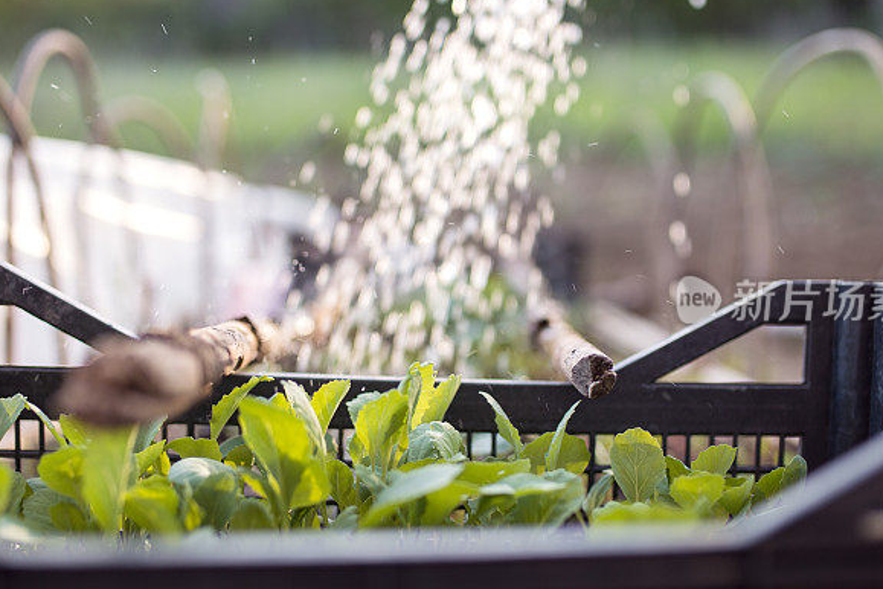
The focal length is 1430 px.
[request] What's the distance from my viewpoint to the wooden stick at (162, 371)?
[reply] About 26.5 in.
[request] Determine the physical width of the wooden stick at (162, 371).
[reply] About 1.6 in.
